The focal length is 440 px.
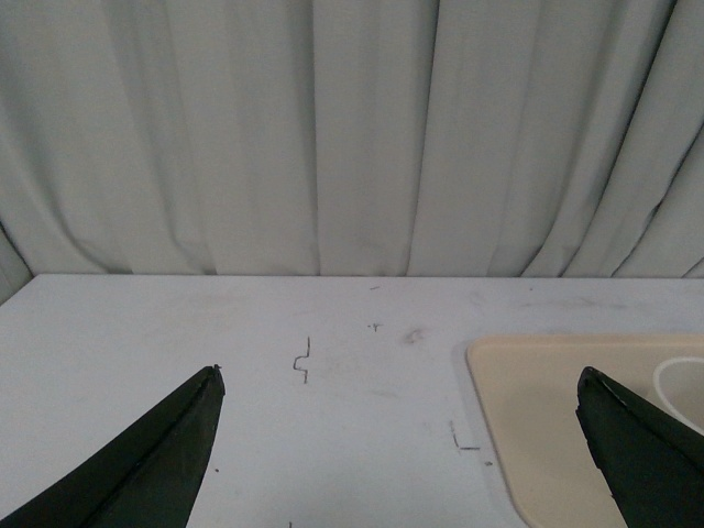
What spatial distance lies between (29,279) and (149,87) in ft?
1.148

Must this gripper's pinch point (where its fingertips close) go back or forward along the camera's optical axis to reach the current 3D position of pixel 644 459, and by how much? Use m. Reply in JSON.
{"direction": "back", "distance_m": 0.022}

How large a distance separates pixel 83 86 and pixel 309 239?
0.963 ft

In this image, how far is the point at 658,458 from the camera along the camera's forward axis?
0.252 feet

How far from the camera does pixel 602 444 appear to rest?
3.57 inches

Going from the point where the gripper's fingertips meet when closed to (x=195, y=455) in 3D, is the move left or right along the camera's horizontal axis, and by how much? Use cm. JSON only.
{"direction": "left", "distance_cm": 4.0}

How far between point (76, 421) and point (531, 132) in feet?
1.781

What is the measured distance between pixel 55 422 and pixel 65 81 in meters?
0.338

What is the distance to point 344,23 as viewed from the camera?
413 millimetres

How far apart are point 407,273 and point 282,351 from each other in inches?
8.48

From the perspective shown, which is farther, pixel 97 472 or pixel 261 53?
pixel 261 53

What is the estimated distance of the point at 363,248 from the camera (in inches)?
22.67

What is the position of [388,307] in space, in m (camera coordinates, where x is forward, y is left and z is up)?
(0.555, -0.047, -0.047)

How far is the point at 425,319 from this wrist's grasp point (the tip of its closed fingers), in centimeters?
44.3

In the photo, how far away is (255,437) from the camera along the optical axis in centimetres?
38.4

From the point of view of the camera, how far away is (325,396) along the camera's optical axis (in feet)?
1.396

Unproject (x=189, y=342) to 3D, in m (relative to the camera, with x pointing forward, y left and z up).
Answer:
(0.491, 0.182, -0.081)

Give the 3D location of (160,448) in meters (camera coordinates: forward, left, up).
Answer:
(0.073, 0.032, -0.030)

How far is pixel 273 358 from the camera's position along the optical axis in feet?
1.546

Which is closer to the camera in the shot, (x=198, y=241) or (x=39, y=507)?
(x=39, y=507)

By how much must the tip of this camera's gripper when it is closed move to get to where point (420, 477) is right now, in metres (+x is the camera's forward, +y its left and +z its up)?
(0.248, -0.046, -0.145)

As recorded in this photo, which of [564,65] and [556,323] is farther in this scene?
[556,323]

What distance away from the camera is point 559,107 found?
470mm

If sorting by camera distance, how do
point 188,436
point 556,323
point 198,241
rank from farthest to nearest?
point 198,241 > point 556,323 > point 188,436

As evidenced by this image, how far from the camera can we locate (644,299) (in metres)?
0.581

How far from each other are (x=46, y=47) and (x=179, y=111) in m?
0.133

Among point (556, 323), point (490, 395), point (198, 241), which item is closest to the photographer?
point (490, 395)
